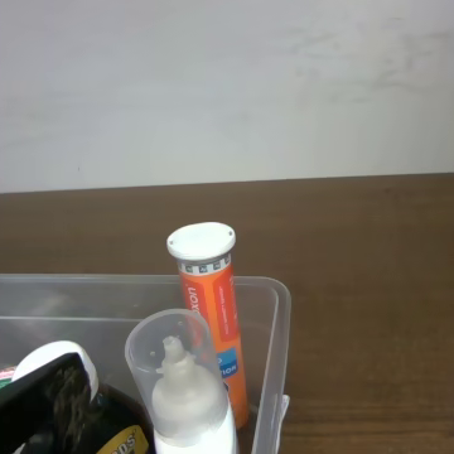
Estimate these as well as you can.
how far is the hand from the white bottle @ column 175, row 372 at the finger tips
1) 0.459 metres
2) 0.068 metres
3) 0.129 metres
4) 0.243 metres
2) 0.068 metres
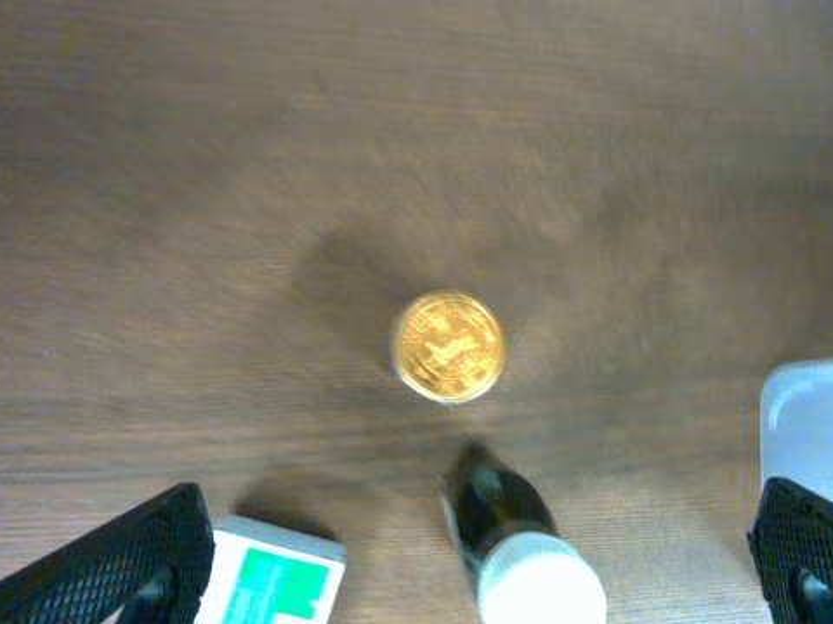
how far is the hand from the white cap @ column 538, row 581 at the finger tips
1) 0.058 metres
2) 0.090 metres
1) 0.058 metres
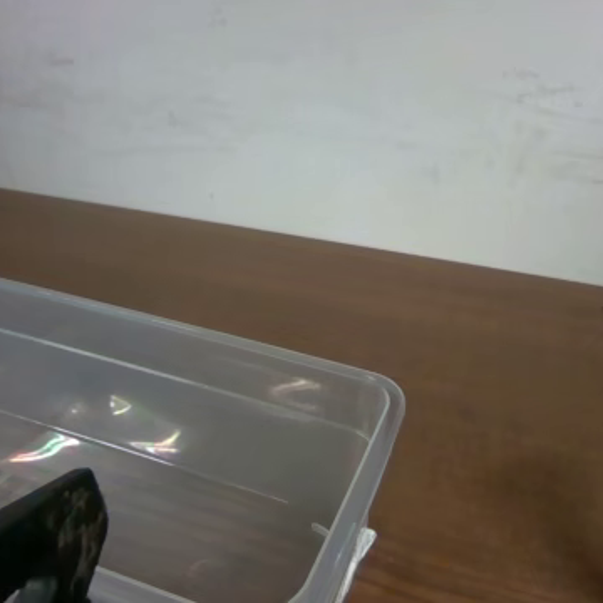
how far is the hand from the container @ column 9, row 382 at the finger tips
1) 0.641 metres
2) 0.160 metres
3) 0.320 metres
3) 0.320 metres
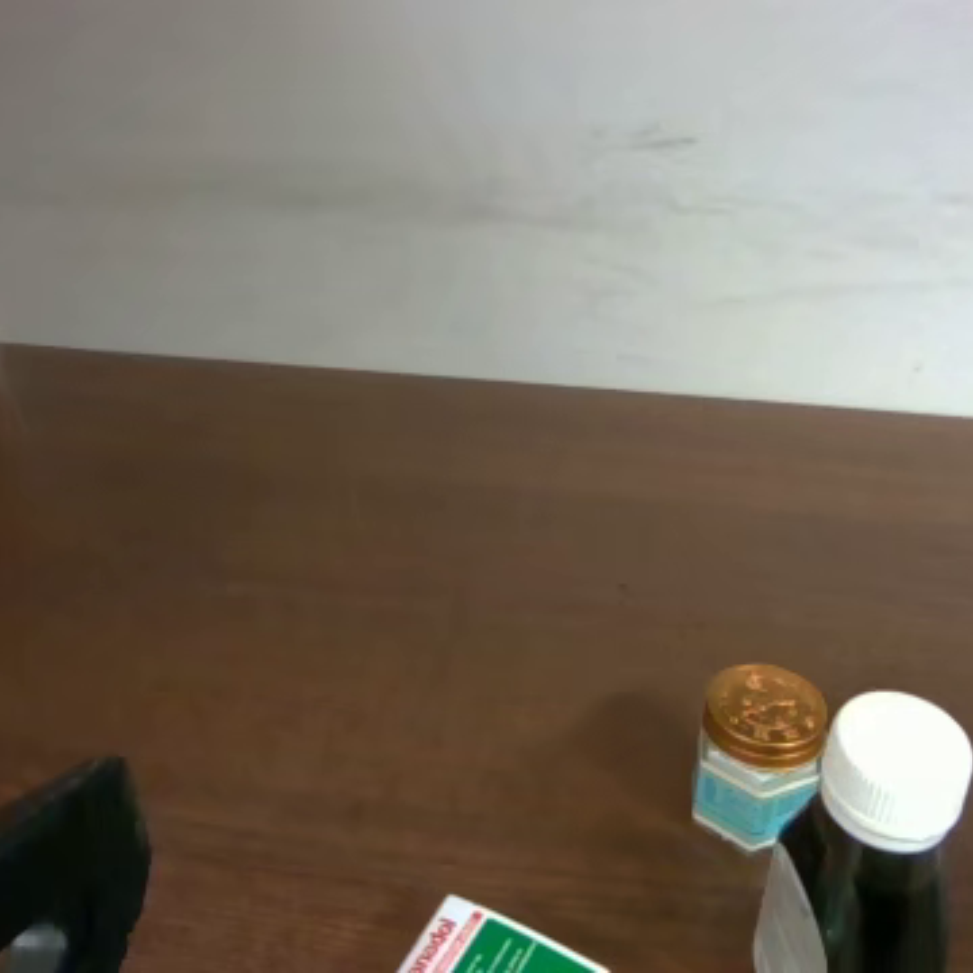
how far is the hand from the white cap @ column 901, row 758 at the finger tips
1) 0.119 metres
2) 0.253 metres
1) 0.119 metres
